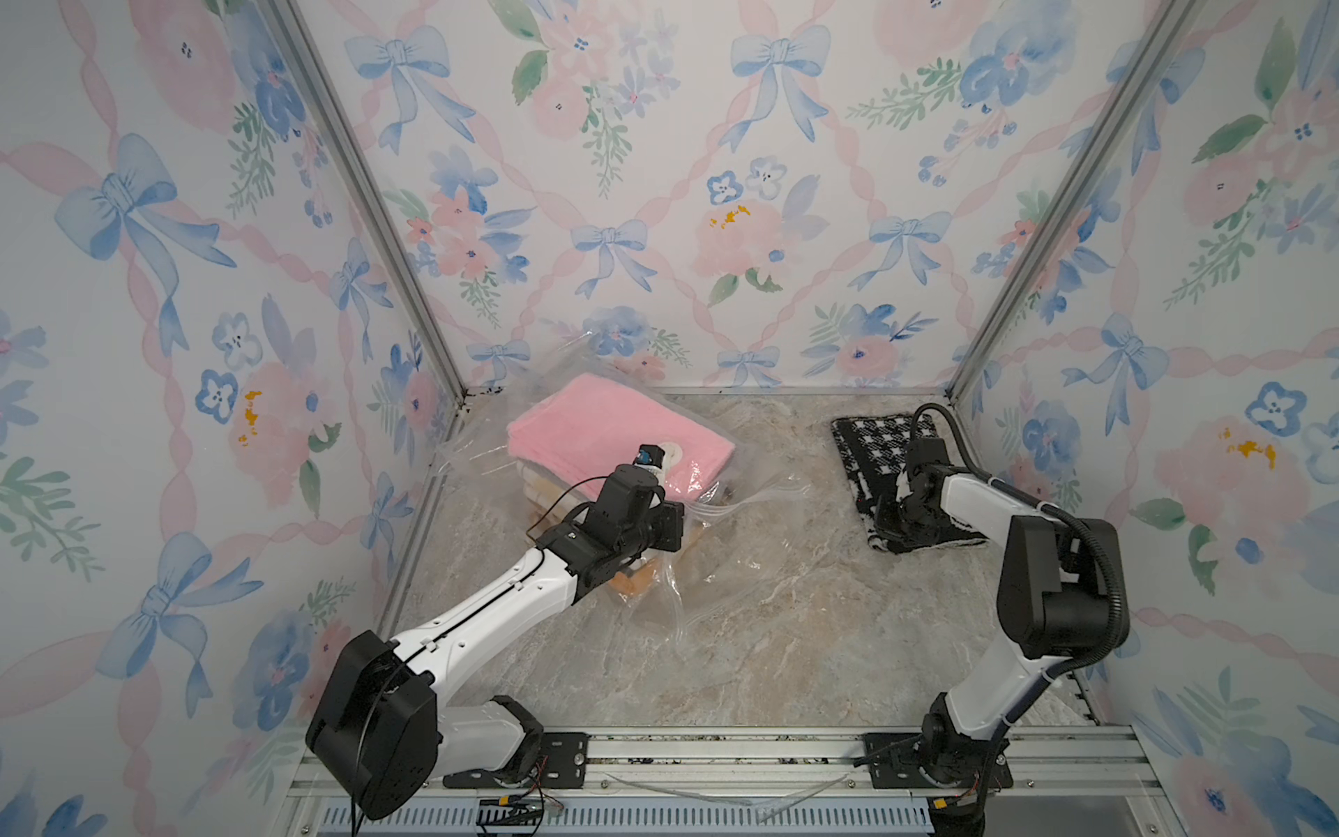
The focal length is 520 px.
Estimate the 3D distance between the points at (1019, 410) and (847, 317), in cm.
39.3
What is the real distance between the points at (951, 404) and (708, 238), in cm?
72.5
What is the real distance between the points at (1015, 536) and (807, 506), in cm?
52.5
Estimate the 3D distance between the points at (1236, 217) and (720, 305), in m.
0.755
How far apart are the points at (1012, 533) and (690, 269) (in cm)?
73.6
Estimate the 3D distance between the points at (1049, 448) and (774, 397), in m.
0.546
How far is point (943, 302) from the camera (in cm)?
110.1
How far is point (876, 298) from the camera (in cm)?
108.1
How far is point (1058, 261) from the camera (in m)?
0.949
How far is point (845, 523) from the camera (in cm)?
102.1
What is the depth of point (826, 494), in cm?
105.8
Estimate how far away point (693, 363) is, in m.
1.221
